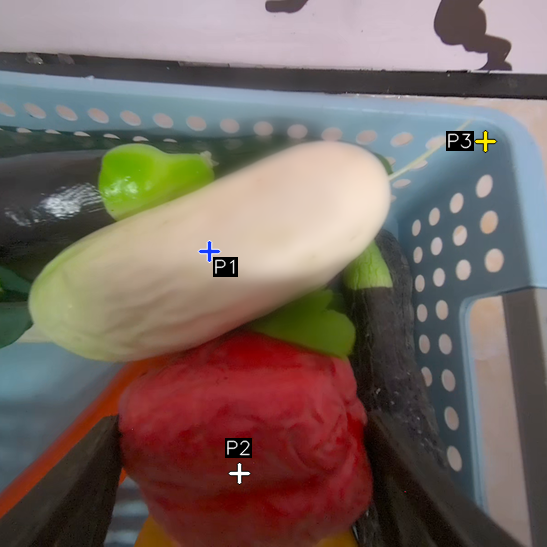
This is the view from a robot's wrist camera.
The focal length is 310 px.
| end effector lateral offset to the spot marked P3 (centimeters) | right: 10 |
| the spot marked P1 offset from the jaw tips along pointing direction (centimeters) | 2 |
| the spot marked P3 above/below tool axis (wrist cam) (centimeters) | up: 7 |
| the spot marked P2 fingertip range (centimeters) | 2 |
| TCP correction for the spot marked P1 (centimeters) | left: 1 / up: 5 |
